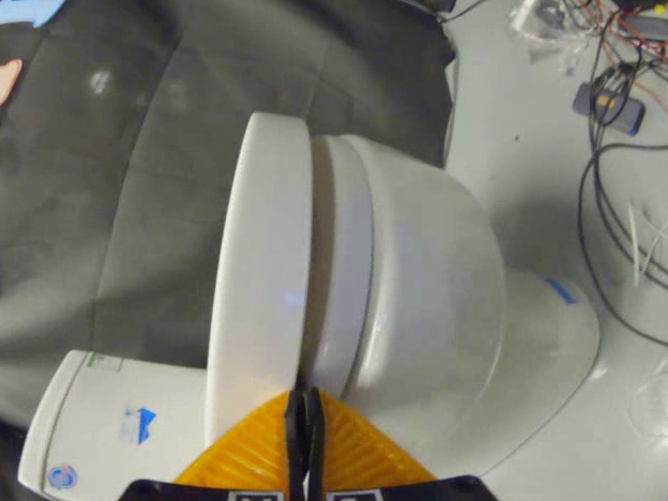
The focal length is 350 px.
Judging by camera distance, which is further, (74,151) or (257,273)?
(74,151)

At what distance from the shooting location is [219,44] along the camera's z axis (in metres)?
0.617

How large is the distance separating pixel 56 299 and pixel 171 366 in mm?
366

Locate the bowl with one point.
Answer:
(446,288)

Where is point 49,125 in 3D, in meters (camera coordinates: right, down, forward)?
(-0.600, -0.317, 0.520)

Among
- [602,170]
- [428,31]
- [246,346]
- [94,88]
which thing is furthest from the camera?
[428,31]

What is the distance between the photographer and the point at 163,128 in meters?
0.616

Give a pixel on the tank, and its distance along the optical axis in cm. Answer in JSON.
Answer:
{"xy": [104, 427], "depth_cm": 34.0}

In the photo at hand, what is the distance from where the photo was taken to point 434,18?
2.425 ft

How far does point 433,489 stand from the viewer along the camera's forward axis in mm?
64

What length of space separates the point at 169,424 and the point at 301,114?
68.9 centimetres

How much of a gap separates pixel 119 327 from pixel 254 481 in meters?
0.718

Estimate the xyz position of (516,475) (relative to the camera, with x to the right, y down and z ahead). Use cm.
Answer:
(27.5, 37.0, 35.3)

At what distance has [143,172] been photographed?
0.616 m

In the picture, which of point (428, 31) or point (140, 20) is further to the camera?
point (428, 31)

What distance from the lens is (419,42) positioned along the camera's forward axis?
27.63 inches

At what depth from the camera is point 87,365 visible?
431mm

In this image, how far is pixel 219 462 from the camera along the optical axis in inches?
3.23

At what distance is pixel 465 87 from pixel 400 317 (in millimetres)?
778

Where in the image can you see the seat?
(347, 256)
